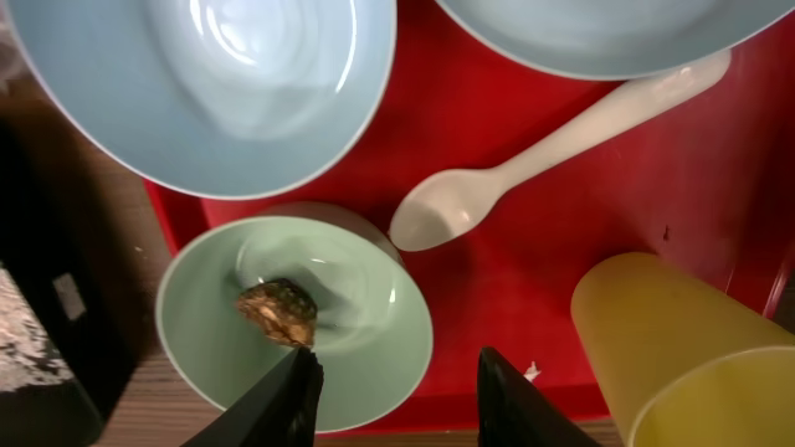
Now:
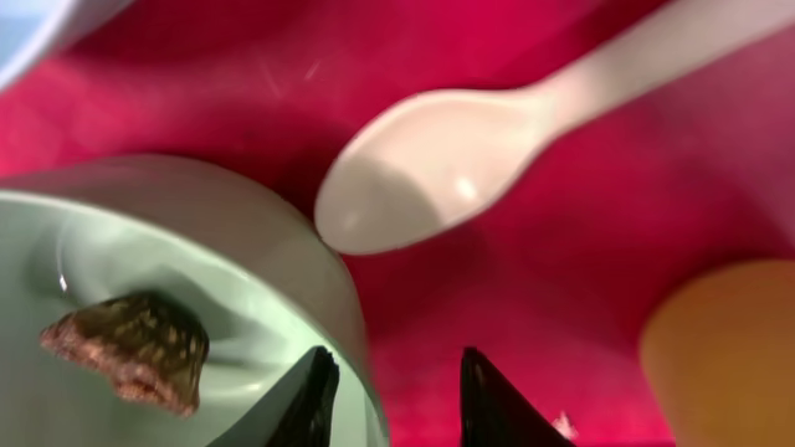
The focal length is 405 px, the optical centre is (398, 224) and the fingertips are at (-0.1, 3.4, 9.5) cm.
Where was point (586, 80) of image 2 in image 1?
[524, 162]
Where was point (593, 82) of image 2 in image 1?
[527, 163]
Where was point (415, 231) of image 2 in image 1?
[440, 239]
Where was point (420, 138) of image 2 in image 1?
[442, 192]
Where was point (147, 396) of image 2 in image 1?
[284, 338]
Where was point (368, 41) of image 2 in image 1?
[415, 146]
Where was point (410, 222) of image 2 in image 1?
[437, 234]
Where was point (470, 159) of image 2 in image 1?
[466, 202]
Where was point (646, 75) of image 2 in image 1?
[554, 157]
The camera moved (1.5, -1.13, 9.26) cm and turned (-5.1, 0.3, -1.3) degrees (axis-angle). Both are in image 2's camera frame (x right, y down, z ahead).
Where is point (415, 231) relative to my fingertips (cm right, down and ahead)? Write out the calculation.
Same point in image 1: (440, 239)
Lens distortion: small
With the camera's turn undone = (440, 239) rotated by (5.1, -0.3, 1.3) degrees = (438, 204)
Parallax in y = 204 - 231 = -27 px
Pixels from centre = 204 - 224 = -20 px
Depth = (focal length * move down - pixels from centre * move ahead) / parallax = (405 * (-1.13) - (-20) * 9.26) / (-27) = (-457.65 - (-185.2)) / (-27) = -272.45 / (-27) = 10.1 cm
Right of the camera = (x - centre x) * depth / focal length = (415 - 398) * 10.1 / 405 = 0.4 cm
Down from the camera = (y - centre y) * depth / focal length = (231 - 224) * 10.1 / 405 = 0.2 cm
From the fingertips = (right, down, depth) - fingertips = (0.4, 0.2, 10.1) - (-0.1, 3.4, 9.5) = (0.5, -3.2, 0.6) cm
Between the fingers? no
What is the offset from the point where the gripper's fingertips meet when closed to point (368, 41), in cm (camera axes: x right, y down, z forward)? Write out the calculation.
Same point in image 1: (415, 146)
Lens distortion: small
With the camera's turn undone = (415, 146) rotated by (5.1, -0.3, 1.3) degrees = (415, 108)
Parallax in y = 108 - 41 = 67 px
Pixels from centre = 108 - 224 = -116 px
Depth = (focal length * move down - pixels from centre * move ahead) / parallax = (405 * (-1.13) - (-116) * 9.26) / 67 = (-457.65 - (-1074.16)) / 67 = 616.51 / 67 = 9.2 cm
Right of the camera = (x - centre x) * depth / focal length = (368 - 398) * 9.2 / 405 = -0.7 cm
Down from the camera = (y - centre y) * depth / focal length = (41 - 224) * 9.2 / 405 = -4.2 cm
From the fingertips = (right, down, depth) - fingertips = (-0.7, -4.2, 9.2) - (-0.1, 3.4, 9.5) = (-0.6, -7.6, -0.3) cm
Between the fingers? no
